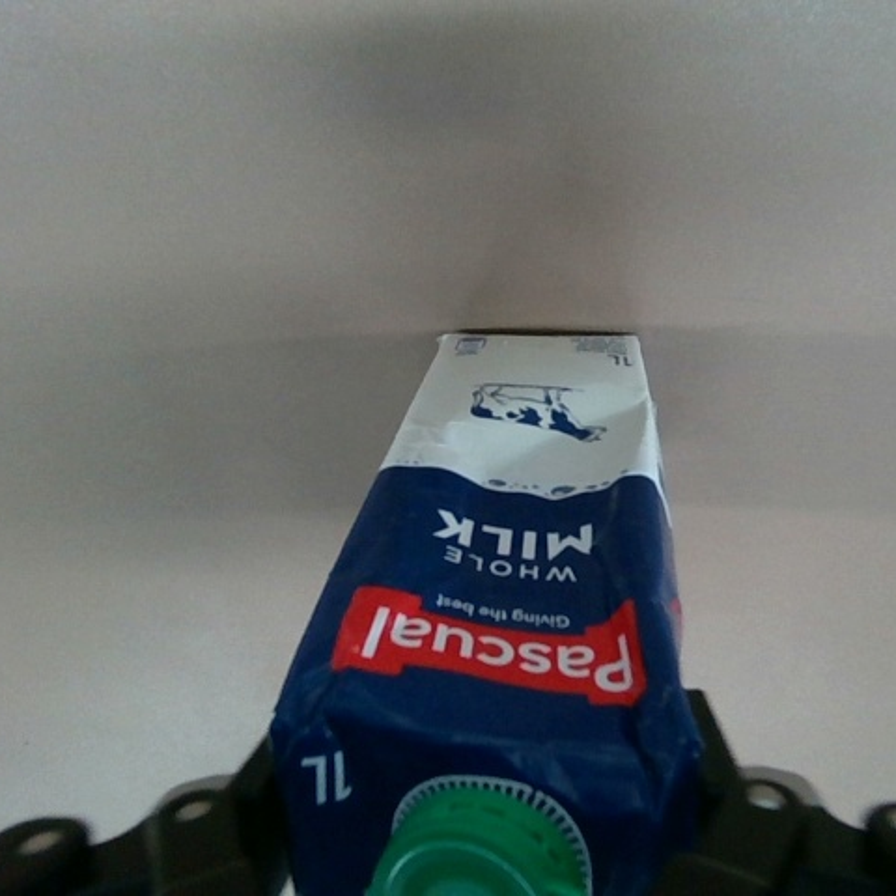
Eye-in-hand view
Which way should you move, and how far in each direction, so you point directly at the carton at column 506, row 616 (centimeters)? -> right 0.3, up 3.0
How far does the carton at column 506, row 616 lie from the point of view of this shot (centimeters)? Leave out the unit. -> 14.1
